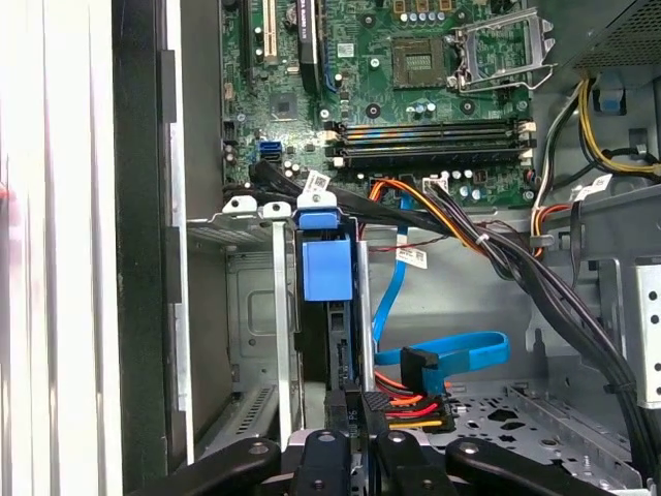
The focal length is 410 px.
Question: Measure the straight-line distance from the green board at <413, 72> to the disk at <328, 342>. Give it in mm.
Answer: 243 mm

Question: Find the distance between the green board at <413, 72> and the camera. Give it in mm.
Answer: 326 mm

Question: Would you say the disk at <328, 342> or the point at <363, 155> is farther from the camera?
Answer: the point at <363, 155>

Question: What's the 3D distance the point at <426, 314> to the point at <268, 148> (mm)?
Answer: 185 mm

